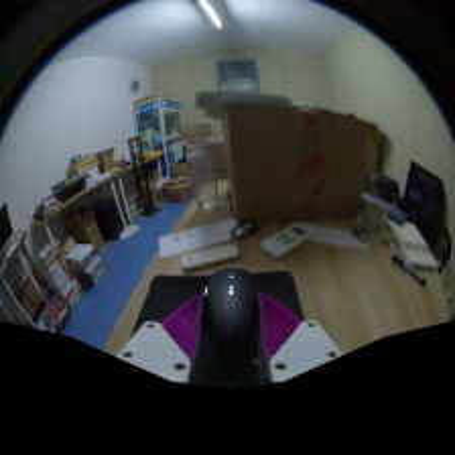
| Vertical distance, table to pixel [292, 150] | 8 inches |
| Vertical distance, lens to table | 9 inches |
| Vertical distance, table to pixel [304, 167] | 6 inches |
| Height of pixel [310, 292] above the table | 0 inches |
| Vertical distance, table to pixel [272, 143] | 8 inches |
